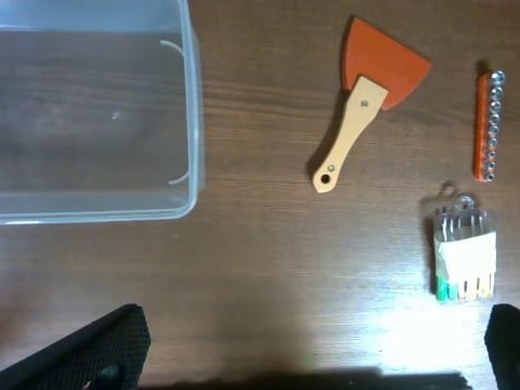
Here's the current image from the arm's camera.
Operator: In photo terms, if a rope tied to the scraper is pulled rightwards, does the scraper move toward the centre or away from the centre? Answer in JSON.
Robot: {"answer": "away from the centre"}
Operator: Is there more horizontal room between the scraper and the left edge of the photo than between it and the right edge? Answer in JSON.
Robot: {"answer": "yes"}
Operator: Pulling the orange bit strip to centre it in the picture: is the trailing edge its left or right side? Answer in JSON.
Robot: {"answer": "right"}
